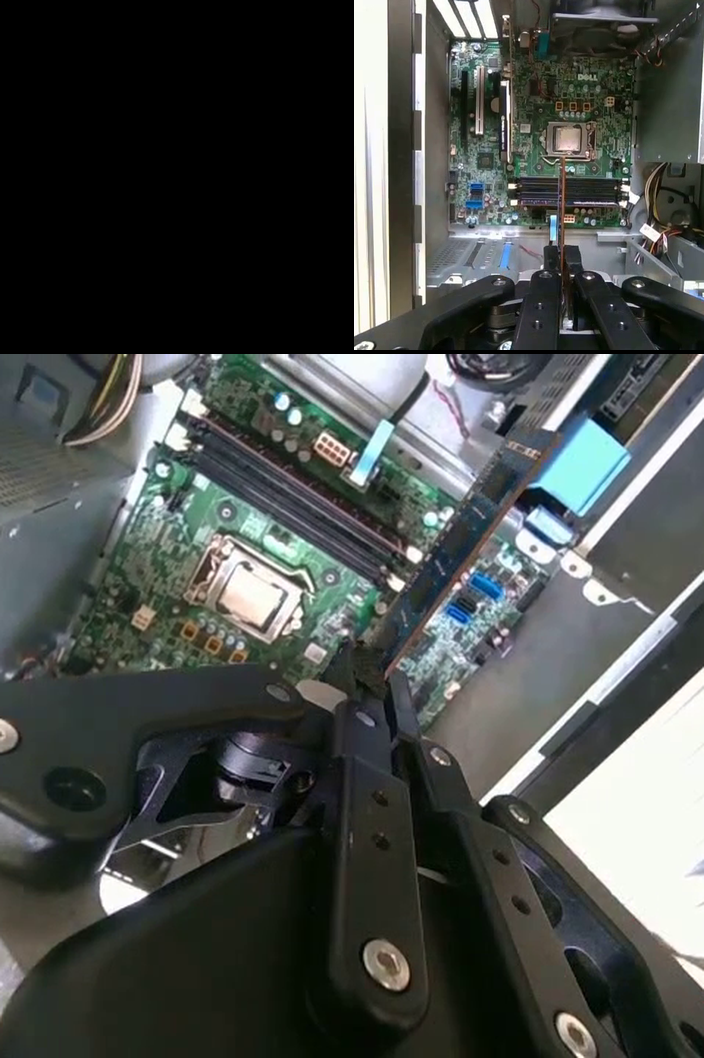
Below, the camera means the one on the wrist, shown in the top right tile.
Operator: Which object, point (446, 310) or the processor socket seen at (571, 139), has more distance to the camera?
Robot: The farther one is the processor socket seen at (571, 139).
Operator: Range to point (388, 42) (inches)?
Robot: I'd say 8.9 in.
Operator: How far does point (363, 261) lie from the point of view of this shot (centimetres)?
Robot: About 41.2 cm from the camera.
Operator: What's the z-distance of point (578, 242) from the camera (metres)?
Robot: Depth: 0.413 m.
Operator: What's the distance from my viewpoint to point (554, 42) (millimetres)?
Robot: Roughly 297 mm.
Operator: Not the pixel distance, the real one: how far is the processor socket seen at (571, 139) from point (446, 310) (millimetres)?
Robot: Looks like 316 mm.
